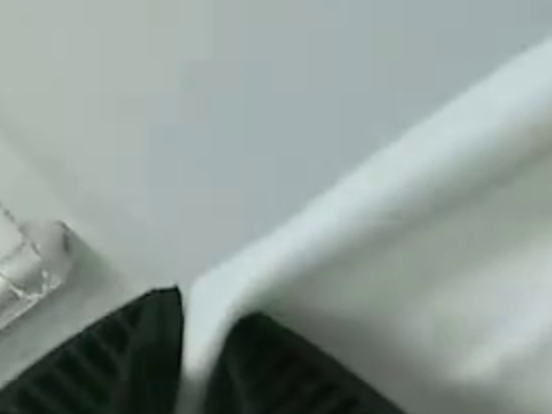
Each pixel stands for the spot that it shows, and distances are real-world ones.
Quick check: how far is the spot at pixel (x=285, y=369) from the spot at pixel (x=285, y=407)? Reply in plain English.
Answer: approx 0.8 cm
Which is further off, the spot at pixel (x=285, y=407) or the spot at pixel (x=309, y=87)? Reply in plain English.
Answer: The spot at pixel (x=309, y=87) lies farther out.
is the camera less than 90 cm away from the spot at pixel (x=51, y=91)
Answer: yes
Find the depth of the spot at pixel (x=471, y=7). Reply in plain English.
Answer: 49.8 cm.
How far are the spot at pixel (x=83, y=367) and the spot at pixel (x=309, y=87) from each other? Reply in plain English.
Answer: It comes to 43.2 cm.
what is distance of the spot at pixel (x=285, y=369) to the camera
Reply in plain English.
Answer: About 11.6 cm.
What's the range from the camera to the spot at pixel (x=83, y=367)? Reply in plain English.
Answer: 11.1 cm.
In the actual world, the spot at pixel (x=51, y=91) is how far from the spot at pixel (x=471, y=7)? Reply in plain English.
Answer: The distance is about 25.3 cm.
